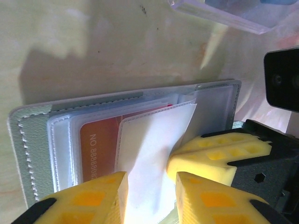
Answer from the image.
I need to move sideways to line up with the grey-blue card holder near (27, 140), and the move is 0.050 metres left.
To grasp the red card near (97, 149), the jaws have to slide left.
